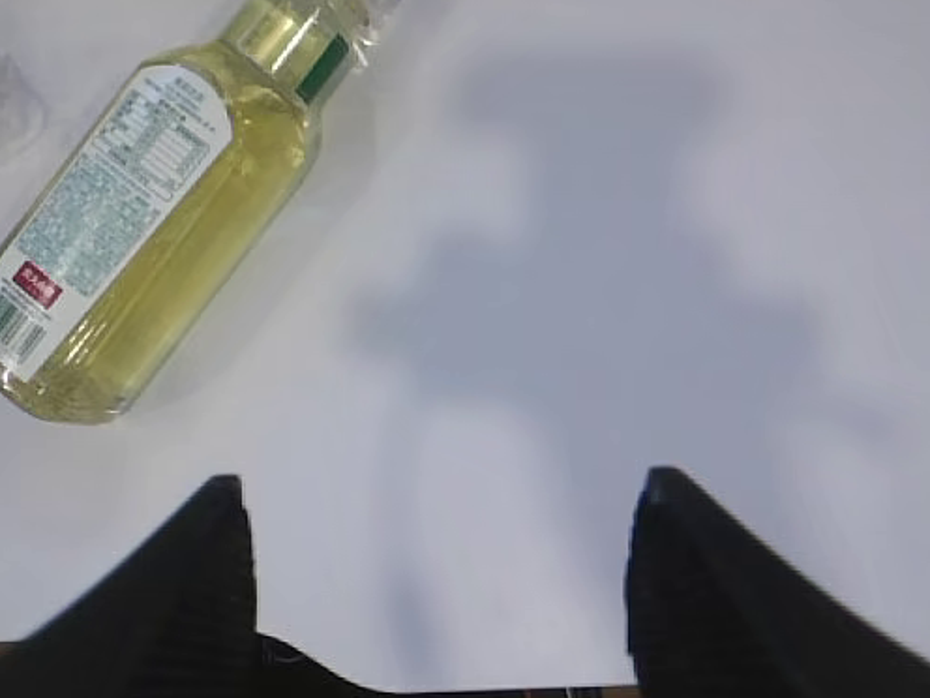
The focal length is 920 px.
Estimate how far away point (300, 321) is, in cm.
36.5
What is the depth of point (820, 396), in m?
0.331
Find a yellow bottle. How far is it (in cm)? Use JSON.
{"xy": [109, 269], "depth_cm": 31.4}
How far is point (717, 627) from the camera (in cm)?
8.9
